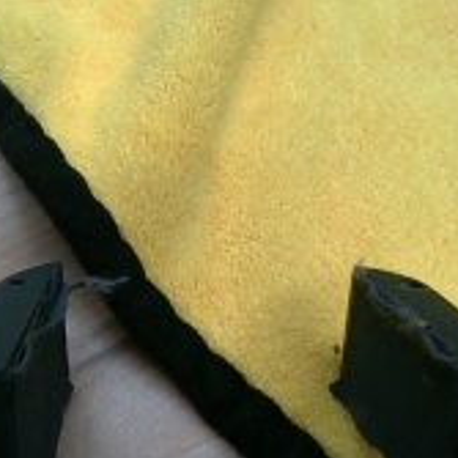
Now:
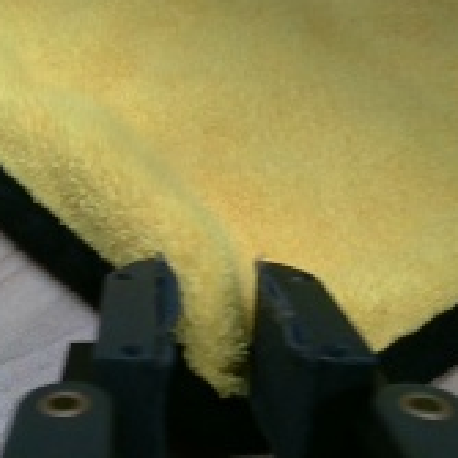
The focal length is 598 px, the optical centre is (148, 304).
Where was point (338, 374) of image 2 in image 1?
on the gripper
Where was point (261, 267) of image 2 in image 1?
on the gripper
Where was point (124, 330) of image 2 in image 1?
on the gripper
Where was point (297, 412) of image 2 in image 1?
on the gripper
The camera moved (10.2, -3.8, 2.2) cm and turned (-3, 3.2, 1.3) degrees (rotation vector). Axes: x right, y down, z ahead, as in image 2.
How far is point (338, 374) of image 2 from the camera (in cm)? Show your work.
In image 1: it moves with the camera, so can't triangulate
Depth ≈ 7.2 cm
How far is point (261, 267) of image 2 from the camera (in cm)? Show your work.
In image 1: it moves with the camera, so can't triangulate
Depth ≈ 9.6 cm
